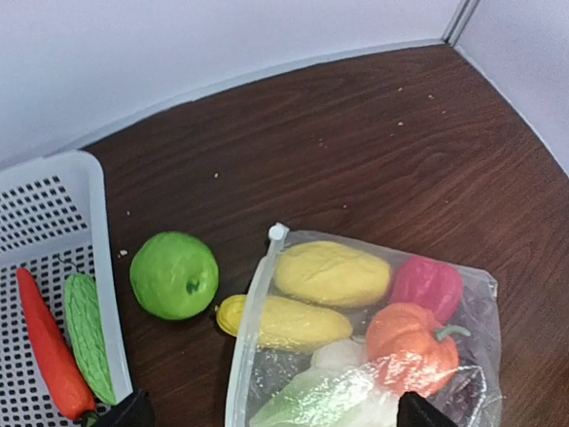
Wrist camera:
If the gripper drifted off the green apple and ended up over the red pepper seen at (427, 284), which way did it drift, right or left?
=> Right
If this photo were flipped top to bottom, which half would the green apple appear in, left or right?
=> Left
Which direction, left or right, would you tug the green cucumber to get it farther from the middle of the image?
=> Left
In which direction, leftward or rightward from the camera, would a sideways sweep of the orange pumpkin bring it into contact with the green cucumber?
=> Leftward
